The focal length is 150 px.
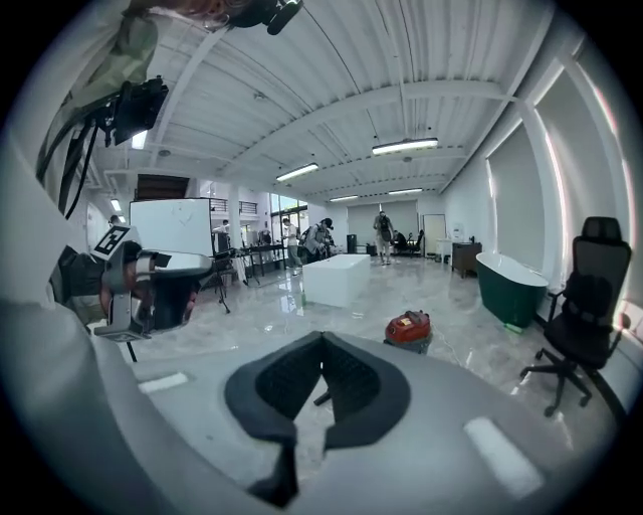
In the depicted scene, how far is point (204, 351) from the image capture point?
1.065 metres

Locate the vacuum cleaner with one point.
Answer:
[409,326]
